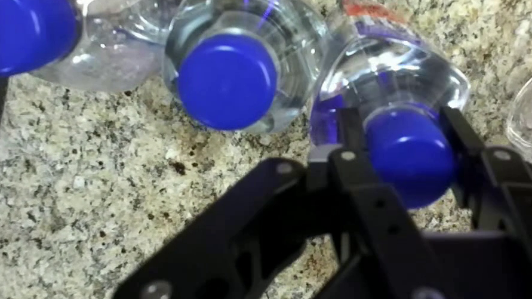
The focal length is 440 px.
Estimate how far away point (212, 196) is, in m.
0.341
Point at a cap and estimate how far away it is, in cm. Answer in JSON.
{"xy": [409, 159], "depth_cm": 14.0}
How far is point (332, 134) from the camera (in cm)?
18.0
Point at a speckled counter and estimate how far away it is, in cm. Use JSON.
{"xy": [111, 191], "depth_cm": 33.6}
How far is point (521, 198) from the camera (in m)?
0.099
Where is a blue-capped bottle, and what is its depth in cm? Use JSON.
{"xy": [396, 65], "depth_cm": 17.1}
